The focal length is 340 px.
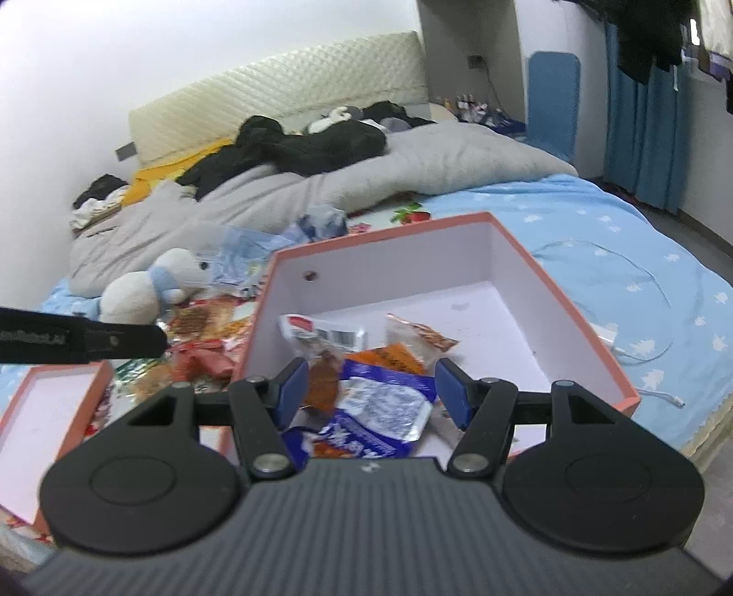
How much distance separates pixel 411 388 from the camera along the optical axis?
0.34 metres

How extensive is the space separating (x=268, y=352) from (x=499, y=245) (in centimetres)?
32.4

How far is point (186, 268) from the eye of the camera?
588 millimetres

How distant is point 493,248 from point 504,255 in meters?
0.04

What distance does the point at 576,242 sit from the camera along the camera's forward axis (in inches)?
21.78

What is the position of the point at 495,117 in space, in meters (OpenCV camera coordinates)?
(0.724, -0.985, 1.752)

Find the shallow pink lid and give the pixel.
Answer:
(55, 413)

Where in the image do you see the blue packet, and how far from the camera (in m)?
(380, 408), 0.319 m

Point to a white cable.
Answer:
(676, 400)

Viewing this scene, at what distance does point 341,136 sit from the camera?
0.92 m

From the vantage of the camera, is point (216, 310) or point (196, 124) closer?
point (216, 310)

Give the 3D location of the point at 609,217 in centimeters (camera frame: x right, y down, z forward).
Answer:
(52.2, -14.8, 60.9)

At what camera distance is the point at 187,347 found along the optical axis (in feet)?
1.64

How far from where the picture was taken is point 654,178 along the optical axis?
1.51 meters

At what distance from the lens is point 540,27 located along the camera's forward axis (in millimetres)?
1294

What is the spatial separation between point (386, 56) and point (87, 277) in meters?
1.86

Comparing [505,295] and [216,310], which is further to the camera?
[216,310]

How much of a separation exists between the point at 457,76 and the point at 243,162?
1588mm

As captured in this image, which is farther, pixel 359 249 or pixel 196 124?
pixel 196 124

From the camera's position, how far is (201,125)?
5.464 feet
